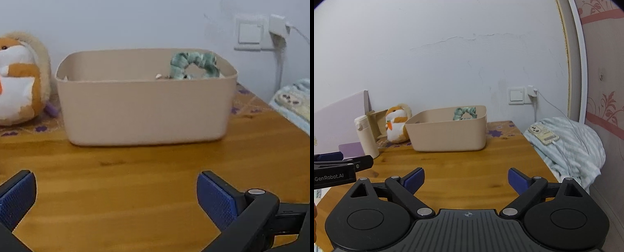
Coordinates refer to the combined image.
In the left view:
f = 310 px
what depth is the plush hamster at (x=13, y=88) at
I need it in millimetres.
497
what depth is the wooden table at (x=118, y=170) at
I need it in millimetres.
443
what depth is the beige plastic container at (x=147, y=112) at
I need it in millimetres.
461
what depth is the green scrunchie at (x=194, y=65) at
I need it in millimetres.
494
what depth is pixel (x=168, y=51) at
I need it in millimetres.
623
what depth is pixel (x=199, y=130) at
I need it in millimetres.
494
